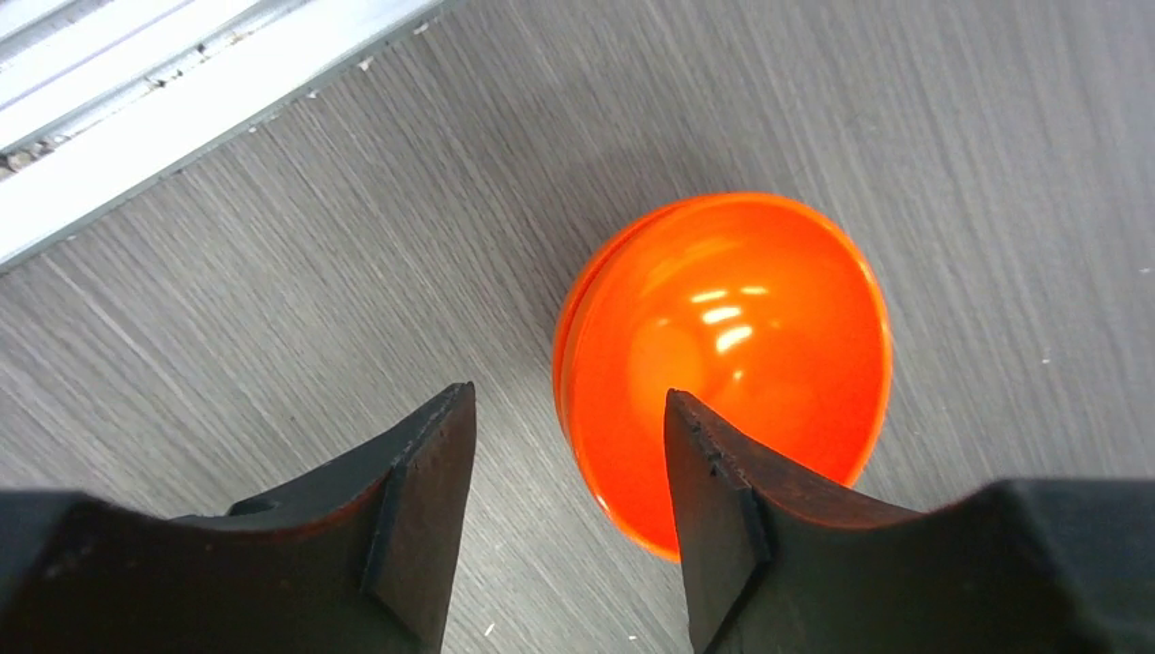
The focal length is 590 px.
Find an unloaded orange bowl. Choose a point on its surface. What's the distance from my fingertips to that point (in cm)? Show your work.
Where the fingertips would meet: pixel (567, 401), depth: about 14.9 cm
Unloaded orange bowl: pixel (723, 307), depth: about 21.0 cm
Ahead = object depth - fingertip depth = 21.0 - 14.9 = 6.1 cm
Right of the fingertips: about 5.5 cm
Down from the fingertips: about -2.6 cm
Total distance = sqrt(ahead^2 + right^2 + down^2) = sqrt(6.1^2 + 5.5^2 + (-2.6)^2) = 8.6 cm
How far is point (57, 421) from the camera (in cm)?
20.6
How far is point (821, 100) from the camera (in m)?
0.247
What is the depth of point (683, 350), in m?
0.215
